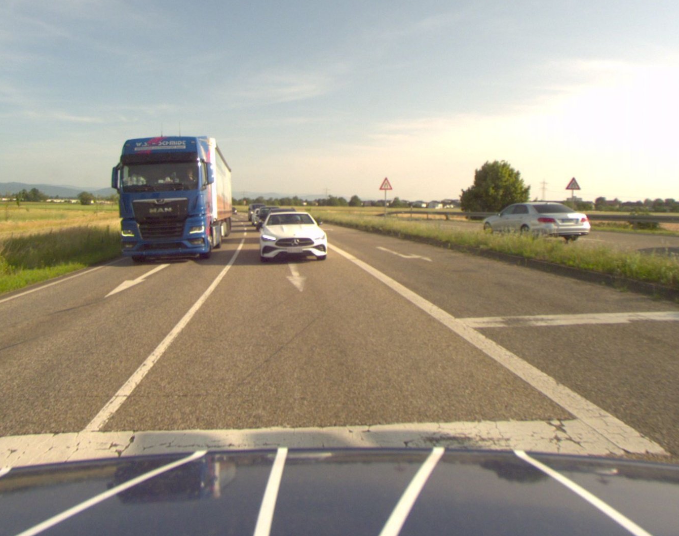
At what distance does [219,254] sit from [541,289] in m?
10.7

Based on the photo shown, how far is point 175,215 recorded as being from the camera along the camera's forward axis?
12.4 meters

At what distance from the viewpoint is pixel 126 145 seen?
12436 mm

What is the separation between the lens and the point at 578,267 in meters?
10.3

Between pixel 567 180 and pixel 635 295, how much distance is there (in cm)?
2159

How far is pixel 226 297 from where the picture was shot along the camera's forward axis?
28.2 ft

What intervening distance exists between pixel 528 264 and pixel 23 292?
37.1 feet

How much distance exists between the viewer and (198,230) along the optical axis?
1266cm

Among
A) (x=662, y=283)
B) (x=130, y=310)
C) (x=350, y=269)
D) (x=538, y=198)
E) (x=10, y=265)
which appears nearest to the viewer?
(x=130, y=310)

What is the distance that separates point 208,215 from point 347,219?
858 inches

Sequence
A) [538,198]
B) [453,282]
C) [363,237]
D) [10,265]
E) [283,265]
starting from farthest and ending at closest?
[538,198]
[363,237]
[10,265]
[283,265]
[453,282]

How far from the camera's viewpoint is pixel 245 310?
7.50m

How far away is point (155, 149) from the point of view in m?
12.4

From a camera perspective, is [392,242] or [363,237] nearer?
[392,242]

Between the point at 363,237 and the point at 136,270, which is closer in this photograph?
the point at 136,270

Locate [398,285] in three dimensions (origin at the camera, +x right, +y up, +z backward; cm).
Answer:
(111, -32, -965)

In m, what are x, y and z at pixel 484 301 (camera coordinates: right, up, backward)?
(2.30, -0.51, -8.08)

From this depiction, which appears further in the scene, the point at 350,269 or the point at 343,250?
the point at 343,250

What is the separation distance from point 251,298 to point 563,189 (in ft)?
80.1

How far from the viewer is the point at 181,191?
40.5 ft

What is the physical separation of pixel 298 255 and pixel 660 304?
23.2 feet

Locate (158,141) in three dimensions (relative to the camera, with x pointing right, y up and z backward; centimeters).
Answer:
(-530, 365, -1253)

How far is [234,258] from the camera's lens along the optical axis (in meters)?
14.8
